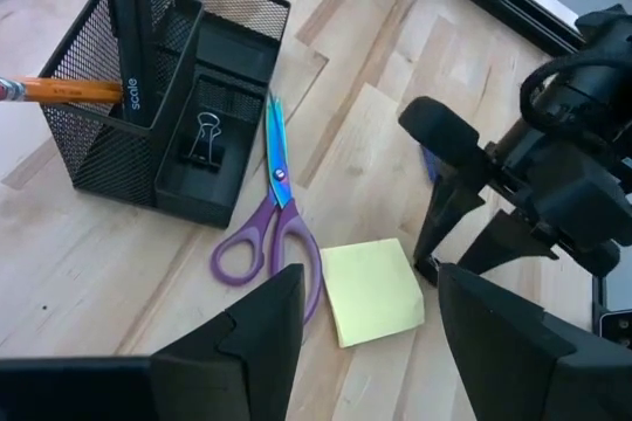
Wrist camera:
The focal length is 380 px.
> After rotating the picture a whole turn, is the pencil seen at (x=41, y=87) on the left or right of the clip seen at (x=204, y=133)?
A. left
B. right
A.
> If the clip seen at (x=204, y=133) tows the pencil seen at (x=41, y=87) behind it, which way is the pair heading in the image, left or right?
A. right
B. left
A.
